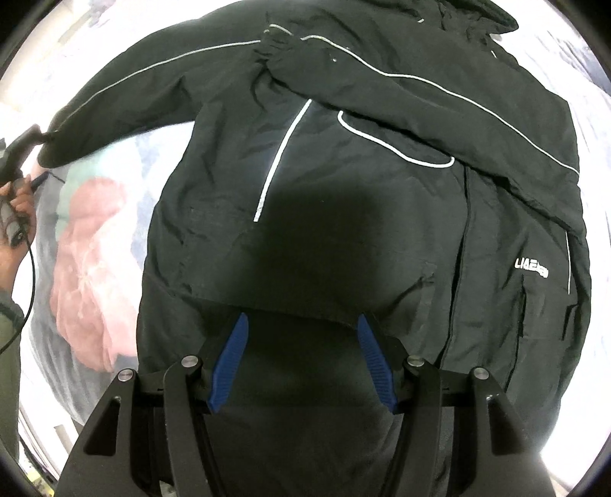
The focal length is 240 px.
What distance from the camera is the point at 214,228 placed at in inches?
5.60

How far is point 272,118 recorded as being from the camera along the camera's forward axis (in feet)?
0.483

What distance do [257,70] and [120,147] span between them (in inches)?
5.90

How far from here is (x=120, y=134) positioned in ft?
0.514

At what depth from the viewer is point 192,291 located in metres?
0.138

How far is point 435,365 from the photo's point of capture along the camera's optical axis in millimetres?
137

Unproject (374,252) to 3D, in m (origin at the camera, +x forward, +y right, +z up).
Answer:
(0.142, 0.043, -0.001)

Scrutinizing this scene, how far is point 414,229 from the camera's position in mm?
143

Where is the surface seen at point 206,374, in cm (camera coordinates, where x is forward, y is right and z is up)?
(6.8, -3.4, -4.2)

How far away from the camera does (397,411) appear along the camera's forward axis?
0.200ft

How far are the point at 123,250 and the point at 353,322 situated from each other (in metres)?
0.190

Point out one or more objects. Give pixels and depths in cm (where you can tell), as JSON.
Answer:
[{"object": "cable", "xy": [34, 275]}, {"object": "black jacket", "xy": [344, 191], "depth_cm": 14.5}]

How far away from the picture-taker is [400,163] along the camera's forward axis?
147 millimetres

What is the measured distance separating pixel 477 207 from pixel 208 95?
0.231 meters

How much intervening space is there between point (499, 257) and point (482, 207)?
0.043 meters
